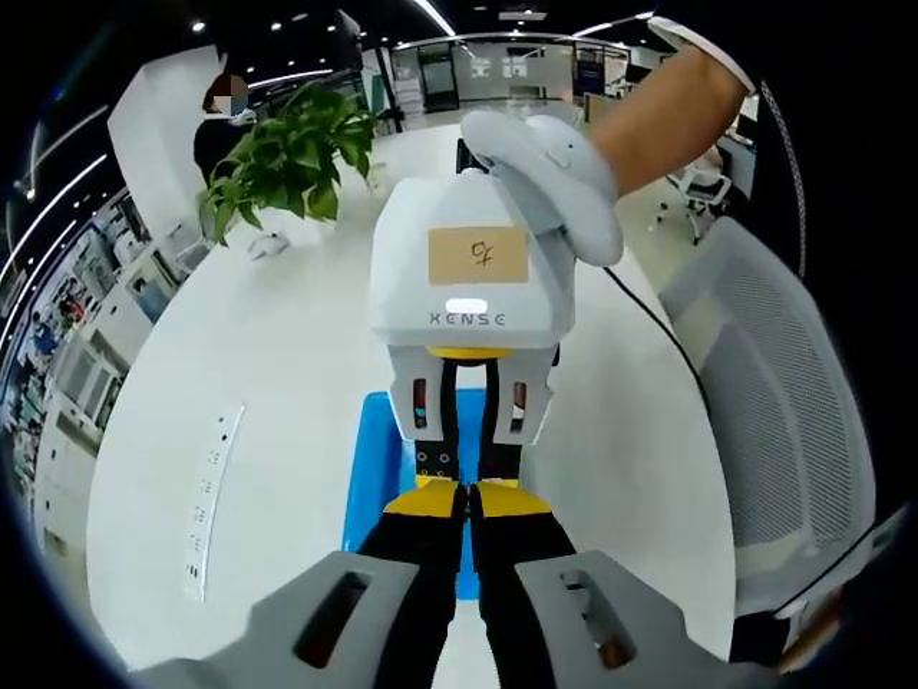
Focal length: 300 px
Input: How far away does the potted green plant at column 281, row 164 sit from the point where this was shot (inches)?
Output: 14.4 in.
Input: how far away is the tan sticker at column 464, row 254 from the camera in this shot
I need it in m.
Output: 0.074 m.
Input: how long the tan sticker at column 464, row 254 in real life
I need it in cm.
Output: 2.5 cm.
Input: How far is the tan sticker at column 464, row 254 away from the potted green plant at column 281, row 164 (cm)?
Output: 50.4 cm.
